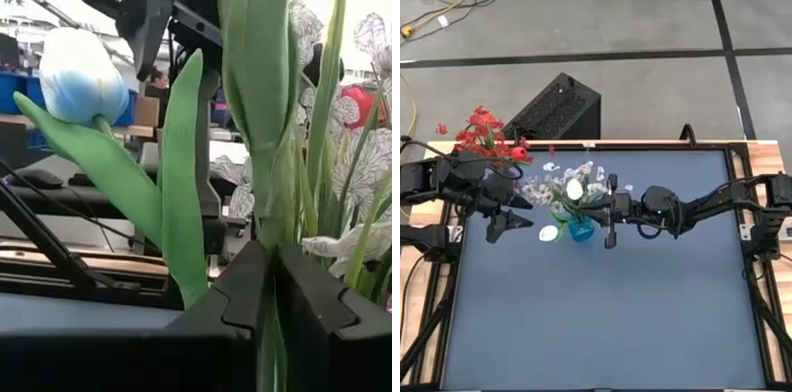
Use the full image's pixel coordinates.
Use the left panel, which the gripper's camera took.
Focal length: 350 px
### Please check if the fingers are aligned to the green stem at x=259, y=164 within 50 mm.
Yes.

